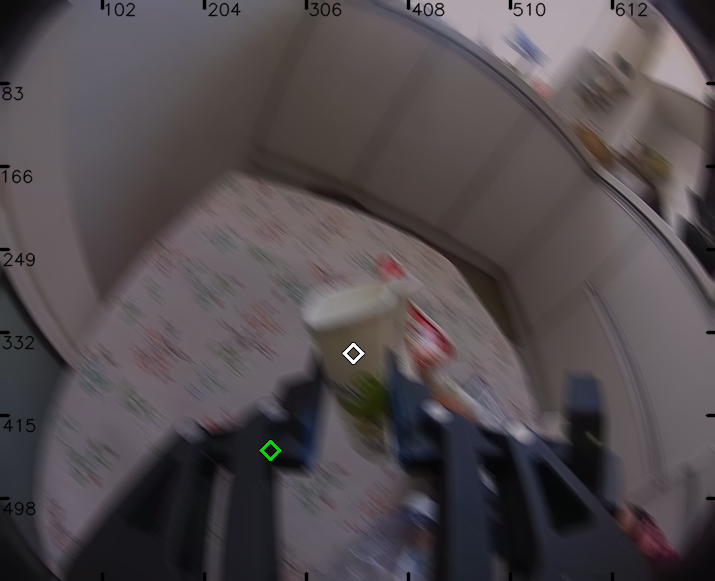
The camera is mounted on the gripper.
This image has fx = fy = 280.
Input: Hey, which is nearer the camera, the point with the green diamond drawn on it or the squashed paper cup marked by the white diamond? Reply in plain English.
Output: Of the two, the point with the green diamond drawn on it and the squashed paper cup marked by the white diamond, the one nearest the camera is the point with the green diamond drawn on it.
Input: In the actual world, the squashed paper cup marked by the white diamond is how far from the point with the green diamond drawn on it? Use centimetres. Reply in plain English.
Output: The direct distance between the squashed paper cup marked by the white diamond and the point with the green diamond drawn on it works out to 4.0 centimetres.
